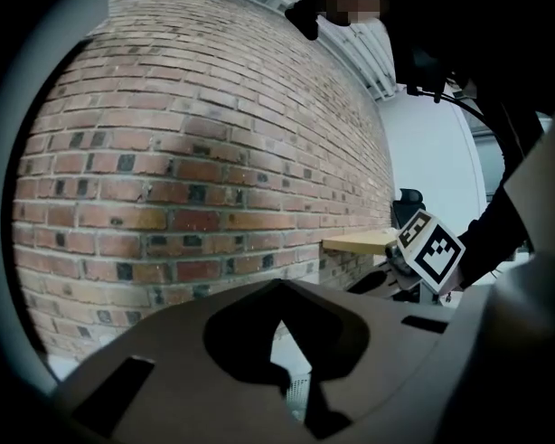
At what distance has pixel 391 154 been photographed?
1.406 meters

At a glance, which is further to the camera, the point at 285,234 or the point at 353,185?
the point at 353,185

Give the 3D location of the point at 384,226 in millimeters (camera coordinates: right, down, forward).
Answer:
(998, 51, 1079)

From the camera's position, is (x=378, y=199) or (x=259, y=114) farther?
(x=378, y=199)

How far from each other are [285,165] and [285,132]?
0.131m

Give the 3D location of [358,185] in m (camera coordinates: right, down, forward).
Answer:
(0.492, -0.217, 0.738)

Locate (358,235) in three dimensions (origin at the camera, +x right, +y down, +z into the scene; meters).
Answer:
(0.378, 0.066, 0.582)

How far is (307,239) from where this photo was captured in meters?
0.491

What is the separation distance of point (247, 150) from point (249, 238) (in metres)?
0.248

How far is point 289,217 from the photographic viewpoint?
1.450 feet

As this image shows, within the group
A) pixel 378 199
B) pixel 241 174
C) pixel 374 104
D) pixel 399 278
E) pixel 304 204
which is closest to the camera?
pixel 399 278

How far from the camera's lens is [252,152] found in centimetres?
36.5

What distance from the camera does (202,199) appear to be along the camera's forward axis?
29.8 cm

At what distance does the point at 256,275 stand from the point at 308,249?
0.218 meters

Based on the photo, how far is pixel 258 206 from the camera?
37.8 centimetres

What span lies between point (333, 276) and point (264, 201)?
488 mm

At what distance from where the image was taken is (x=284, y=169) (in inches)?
16.85

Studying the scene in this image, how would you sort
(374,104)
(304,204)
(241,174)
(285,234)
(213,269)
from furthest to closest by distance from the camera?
(374,104), (304,204), (285,234), (241,174), (213,269)

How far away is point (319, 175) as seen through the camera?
1.728ft

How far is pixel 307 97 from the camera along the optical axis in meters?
0.499

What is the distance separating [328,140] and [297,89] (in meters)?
0.287

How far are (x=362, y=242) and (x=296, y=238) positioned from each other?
0.700ft

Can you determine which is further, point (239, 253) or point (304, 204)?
point (304, 204)
